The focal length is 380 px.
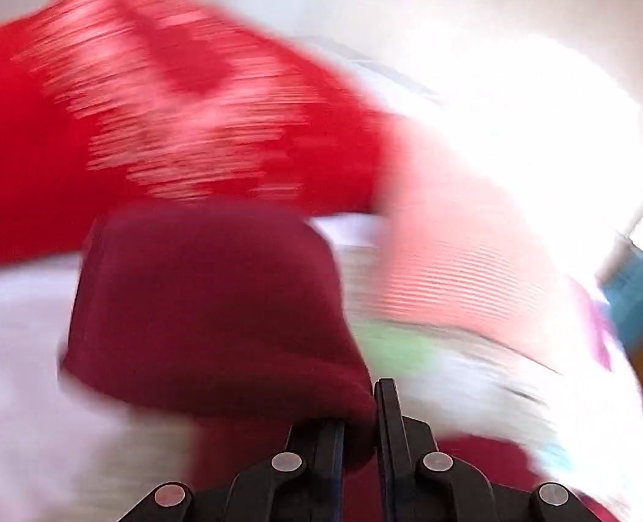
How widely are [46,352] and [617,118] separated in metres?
2.22

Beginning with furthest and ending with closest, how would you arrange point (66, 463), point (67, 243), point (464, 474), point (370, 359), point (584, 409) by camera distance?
point (584, 409) → point (370, 359) → point (67, 243) → point (66, 463) → point (464, 474)

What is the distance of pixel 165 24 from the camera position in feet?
1.07

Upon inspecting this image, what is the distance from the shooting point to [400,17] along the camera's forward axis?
1696mm

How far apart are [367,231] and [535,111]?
61.94 inches

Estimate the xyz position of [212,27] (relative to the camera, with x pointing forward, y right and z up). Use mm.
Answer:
(405, -145, 302)

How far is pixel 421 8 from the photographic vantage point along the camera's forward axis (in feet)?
5.35

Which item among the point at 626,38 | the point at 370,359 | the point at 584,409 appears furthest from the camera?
the point at 626,38

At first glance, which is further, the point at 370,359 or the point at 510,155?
the point at 510,155

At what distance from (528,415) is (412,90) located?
180.3 cm

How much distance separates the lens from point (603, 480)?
1.129ft

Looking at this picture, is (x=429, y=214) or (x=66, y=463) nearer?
(x=66, y=463)

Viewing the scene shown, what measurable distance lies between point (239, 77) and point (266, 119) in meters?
0.06

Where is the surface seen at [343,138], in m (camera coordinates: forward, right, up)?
(0.488, 0.027, 0.165)

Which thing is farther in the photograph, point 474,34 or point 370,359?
point 474,34

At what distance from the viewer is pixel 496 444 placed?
30.3 cm

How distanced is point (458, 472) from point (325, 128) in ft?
1.46

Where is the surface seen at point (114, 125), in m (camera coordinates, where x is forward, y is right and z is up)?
(0.244, -0.159, 0.106)

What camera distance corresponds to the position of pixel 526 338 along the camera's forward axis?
46.1 centimetres

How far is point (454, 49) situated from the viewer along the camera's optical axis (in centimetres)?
164.2

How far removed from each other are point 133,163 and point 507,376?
487 mm

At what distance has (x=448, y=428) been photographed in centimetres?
33.6

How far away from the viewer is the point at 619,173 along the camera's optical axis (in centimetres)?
148.0
